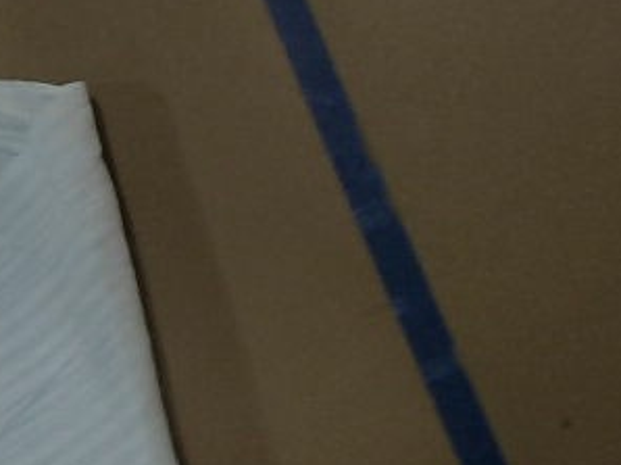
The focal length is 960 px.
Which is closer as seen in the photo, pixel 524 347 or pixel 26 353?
pixel 524 347

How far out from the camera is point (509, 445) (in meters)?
0.226

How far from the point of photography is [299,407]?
0.239m

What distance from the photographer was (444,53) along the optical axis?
8.93 inches

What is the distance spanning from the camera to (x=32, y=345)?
253 millimetres

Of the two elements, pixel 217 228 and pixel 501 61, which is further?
pixel 217 228

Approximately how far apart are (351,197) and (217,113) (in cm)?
4.1

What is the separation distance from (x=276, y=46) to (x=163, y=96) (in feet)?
0.107

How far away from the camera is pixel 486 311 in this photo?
226mm

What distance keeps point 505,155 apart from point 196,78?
0.263 ft

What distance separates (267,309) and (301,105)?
0.051 m

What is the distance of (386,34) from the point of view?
0.230 m

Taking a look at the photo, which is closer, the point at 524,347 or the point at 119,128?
the point at 524,347

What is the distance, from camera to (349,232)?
0.234 metres

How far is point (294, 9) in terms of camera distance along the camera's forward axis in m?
0.237

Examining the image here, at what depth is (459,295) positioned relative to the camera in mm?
228

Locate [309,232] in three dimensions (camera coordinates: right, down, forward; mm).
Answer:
(0, 0, 237)

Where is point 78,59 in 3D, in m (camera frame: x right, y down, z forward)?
(-0.062, -0.046, 0.254)

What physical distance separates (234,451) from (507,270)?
0.080 m

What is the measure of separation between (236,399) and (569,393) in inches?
3.12

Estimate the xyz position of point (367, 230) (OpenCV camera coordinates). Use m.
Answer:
(0.014, -0.001, 0.233)
